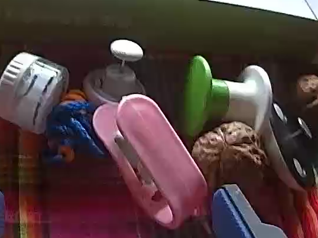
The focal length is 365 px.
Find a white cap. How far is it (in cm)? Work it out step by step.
Location: (29, 91)
Edges: (13, 125), (45, 58)
Span in the image = √((45 − 13)² + (125 − 58)²) = 74 px
Real span ≈ 2.7 cm
Distance from the camera = focal length × real span / span in the image = 365 × 2.7 / 74 = 13.3 cm
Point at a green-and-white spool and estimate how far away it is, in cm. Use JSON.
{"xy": [221, 94], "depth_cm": 14.1}
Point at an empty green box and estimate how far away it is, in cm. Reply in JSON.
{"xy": [144, 17], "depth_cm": 16.0}
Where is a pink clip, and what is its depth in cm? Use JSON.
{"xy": [153, 162], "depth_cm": 11.6}
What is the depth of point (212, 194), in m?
0.126
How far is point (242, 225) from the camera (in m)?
0.092
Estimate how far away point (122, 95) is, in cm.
14.2
